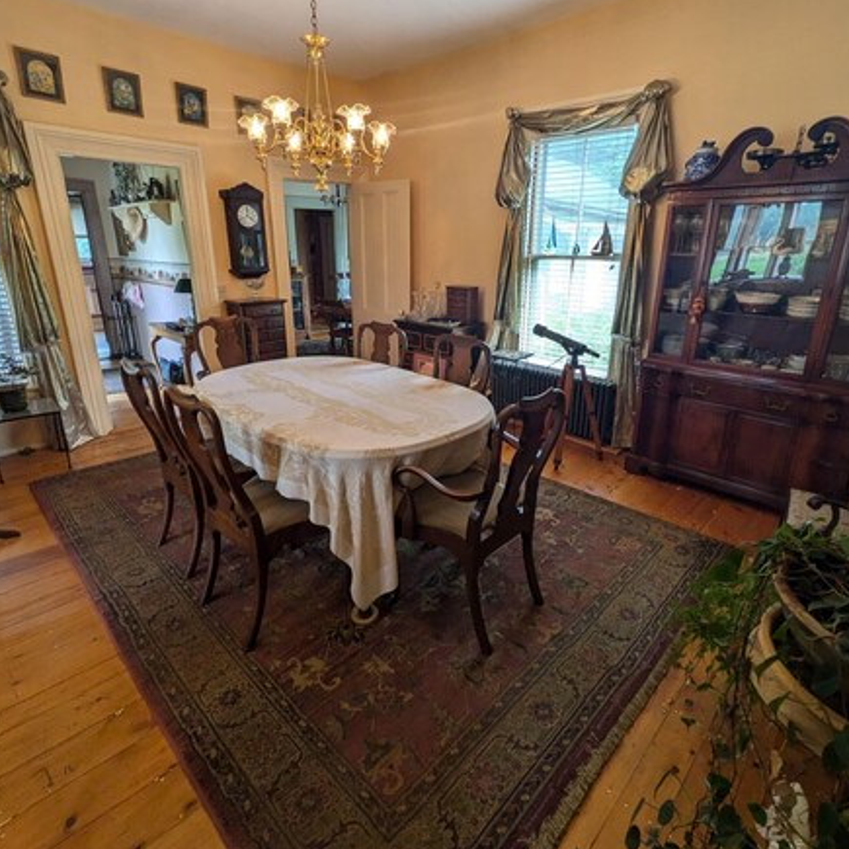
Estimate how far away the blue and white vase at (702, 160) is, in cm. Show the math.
Endpoints: (716, 142), (685, 180)
Physical size ≈ 27.5 cm
Size in the image = sqrt((716 - 685)^2 + (180 - 142)^2) = 49 px
Focal length ≈ 490 px
Distance from the camera = focal length * physical size / size in the image = 490 * 27.5 / 49 = 275.0 cm
